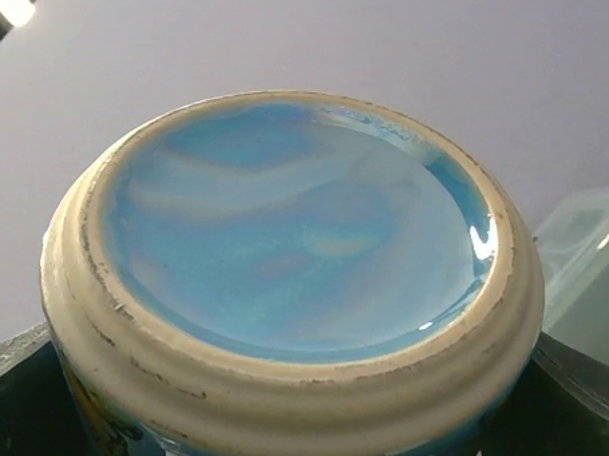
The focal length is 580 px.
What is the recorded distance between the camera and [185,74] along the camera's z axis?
706mm

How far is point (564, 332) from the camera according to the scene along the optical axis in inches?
19.56

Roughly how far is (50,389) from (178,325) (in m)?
0.04

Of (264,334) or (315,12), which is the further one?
(315,12)

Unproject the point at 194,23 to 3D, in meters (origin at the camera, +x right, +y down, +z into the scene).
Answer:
(-0.133, -0.248, 0.709)

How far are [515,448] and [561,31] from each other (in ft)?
2.38

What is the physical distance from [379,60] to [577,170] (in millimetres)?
278

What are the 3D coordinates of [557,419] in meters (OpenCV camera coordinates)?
(0.039, 0.030, 0.089)

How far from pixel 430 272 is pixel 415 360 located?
18 millimetres

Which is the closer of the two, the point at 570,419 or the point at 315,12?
the point at 570,419

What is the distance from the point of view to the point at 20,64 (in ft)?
2.33

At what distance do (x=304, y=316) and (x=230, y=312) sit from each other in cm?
1.1

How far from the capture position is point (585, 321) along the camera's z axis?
49.7cm

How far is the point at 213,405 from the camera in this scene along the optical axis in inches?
2.91

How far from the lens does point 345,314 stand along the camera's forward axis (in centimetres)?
8.4

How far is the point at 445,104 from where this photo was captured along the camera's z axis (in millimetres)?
705

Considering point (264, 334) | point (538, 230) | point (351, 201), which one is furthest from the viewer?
point (538, 230)

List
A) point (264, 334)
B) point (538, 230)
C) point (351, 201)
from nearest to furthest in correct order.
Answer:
point (264, 334) → point (351, 201) → point (538, 230)

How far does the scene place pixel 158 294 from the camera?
3.29 inches

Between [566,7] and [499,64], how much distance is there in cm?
11.3

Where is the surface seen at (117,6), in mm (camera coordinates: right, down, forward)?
(-228, -270, 710)

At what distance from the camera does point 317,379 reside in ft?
0.24

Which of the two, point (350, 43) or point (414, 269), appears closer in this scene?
point (414, 269)
